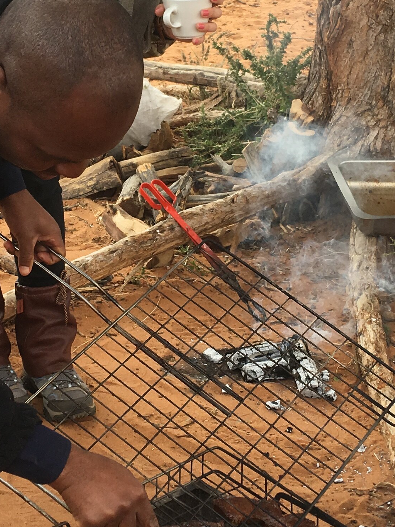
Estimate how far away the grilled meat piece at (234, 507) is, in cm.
253.5
